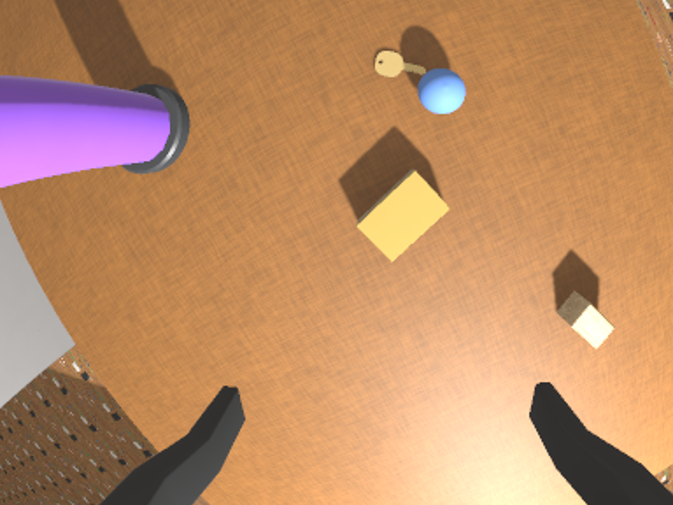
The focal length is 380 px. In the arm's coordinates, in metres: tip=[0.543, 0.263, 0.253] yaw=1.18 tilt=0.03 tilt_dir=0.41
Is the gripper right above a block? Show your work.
Block: pixel (402, 214)
Going straight down, the gripper lands at: (379, 245)
Gap right in the image ≈ 0.020 m
Gap up in the image ≈ 0.033 m
Image right, in the arm's axes = (cos(yaw), sin(yaw)) = (cos(1.18), sin(1.18)) = (0.381, 0.925)
Image up, in the arm's axes = (-sin(yaw), cos(yaw)) = (-0.925, 0.381)
Move = gap right · image right + gap up · image up = 0.020 · (0.381, 0.925) + 0.033 · (-0.925, 0.381) = (-0.023, 0.031) m
New position = tip + move = (0.543, 0.263) + (-0.023, 0.031) = (0.520, 0.294) m
Distance to move = √((-0.023)² + 0.031²) = 0.039 m
Lined up (within 0.02 m)? 0.039 ≥ 0.02, so no
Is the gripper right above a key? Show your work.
Key: pixel (395, 65)
Going straight down, the gripper lands at: (379, 245)
Gap right in the image ≈ 0.018 m
Gap up in the image ≈ 0.167 m
Image right, in the arm's axes = (cos(yaw), sin(yaw)) = (cos(1.18), sin(1.18)) = (0.381, 0.925)
Image up, in the arm's axes = (-sin(yaw), cos(yaw)) = (-0.925, 0.381)
Move = gap right · image right + gap up · image up = 0.018 · (0.381, 0.925) + 0.167 · (-0.925, 0.381) = (-0.148, 0.080) m
New position = tip + move = (0.543, 0.263) + (-0.148, 0.080) = (0.395, 0.343) m
Distance to move = √((-0.148)² + 0.080²) = 0.168 m
Lined up (within 0.02 m)? 0.168 ≥ 0.02, so no
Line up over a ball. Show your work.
Ball: pixel (440, 90)
Going straight down, the gripper lands at: (379, 245)
Gap right in the image ≈ 0.051 m
Gap up in the image ≈ 0.138 m
Image right, in the arm's axes = (cos(yaw), sin(yaw)) = (cos(1.18), sin(1.18)) = (0.381, 0.925)
Image up, in the arm's axes = (-sin(yaw), cos(yaw)) = (-0.925, 0.381)
Move = gap right · image right + gap up · image up = 0.051 · (0.381, 0.925) + 0.138 · (-0.925, 0.381) = (-0.108, 0.100) m
New position = tip + move = (0.543, 0.263) + (-0.108, 0.100) = (0.435, 0.363) m
Distance to move = √((-0.108)² + 0.100²) = 0.147 m
Lined up to begin with (within 0.02 m)? 0.147 ≥ 0.02, so no
